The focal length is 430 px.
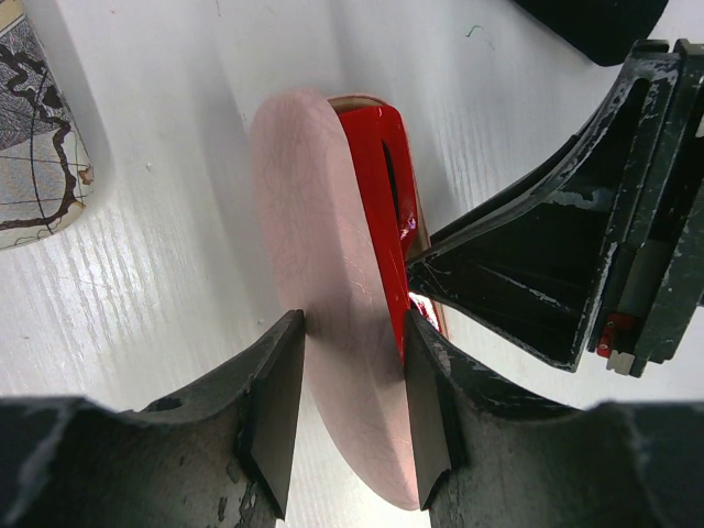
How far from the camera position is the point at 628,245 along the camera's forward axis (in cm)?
12.6

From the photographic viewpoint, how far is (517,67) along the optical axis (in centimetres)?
22.5

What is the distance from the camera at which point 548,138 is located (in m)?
0.240

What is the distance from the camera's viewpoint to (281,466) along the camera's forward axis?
0.320ft

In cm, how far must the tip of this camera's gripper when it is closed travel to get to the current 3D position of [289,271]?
2.8

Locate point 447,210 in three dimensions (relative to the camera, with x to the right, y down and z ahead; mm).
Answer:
(46, -27, 224)

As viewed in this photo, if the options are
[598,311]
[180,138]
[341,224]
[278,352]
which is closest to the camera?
[278,352]

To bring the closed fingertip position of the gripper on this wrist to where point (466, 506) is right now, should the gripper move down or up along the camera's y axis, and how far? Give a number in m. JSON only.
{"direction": "down", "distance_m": 0.020}

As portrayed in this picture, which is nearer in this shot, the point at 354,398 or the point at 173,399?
the point at 173,399

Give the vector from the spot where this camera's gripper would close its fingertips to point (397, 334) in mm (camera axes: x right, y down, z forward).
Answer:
(18, 10, 27)

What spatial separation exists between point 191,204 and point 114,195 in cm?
2.9

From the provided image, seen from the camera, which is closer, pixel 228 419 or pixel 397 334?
pixel 228 419

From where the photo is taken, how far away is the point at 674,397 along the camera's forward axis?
0.322 metres

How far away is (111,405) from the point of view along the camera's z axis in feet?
0.589

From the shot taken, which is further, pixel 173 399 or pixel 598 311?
pixel 598 311

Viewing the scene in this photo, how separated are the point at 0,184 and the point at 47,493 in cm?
13.6

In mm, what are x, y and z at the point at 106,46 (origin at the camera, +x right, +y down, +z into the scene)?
(-95, -81, 159)

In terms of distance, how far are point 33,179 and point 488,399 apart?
146 millimetres

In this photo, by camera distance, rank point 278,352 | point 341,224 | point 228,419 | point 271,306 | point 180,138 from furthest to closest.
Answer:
1. point 271,306
2. point 180,138
3. point 341,224
4. point 278,352
5. point 228,419

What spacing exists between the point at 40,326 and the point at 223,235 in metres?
0.078

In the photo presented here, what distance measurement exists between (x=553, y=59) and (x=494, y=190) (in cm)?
7.9

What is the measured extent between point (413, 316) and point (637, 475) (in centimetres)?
10.3

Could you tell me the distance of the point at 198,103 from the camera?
0.174 meters

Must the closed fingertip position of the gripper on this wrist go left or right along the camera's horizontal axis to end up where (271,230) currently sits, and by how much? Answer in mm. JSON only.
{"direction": "left", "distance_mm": 29}

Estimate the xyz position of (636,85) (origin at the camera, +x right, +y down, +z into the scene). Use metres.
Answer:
(0.070, -0.045, 0.106)

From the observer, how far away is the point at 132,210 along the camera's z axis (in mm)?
171

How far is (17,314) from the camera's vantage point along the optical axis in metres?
0.162
